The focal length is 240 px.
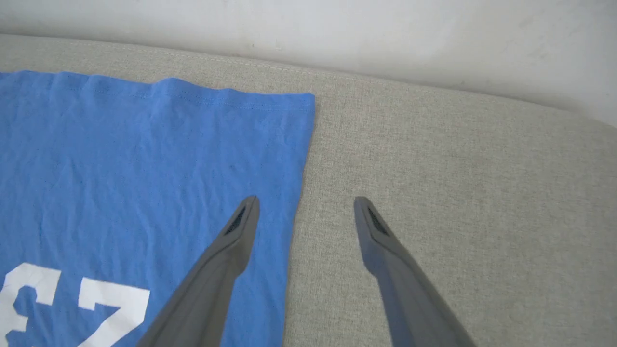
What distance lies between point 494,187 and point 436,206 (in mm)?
47

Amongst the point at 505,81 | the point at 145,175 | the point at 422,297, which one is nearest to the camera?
the point at 422,297

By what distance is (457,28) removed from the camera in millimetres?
206

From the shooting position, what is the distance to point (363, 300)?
16.1cm

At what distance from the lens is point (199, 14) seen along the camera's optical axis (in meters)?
0.250

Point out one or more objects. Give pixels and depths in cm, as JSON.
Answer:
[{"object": "white wall", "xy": [337, 28], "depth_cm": 23.4}]

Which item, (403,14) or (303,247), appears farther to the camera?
(403,14)

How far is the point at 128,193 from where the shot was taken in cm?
19.1

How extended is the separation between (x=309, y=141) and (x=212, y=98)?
3.97 inches

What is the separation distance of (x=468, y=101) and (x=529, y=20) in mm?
74

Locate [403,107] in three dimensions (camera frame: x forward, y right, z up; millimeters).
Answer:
(203, 80, 72)

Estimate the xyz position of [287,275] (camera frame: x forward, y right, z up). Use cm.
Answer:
(16.7, -1.6, -6.0)

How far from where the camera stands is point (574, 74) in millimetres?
220

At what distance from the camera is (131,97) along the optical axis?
0.222m

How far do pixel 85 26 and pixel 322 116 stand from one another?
36.0 centimetres

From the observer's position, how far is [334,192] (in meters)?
0.178

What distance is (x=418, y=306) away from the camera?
0.207 ft

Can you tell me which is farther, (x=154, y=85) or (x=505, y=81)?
(x=505, y=81)
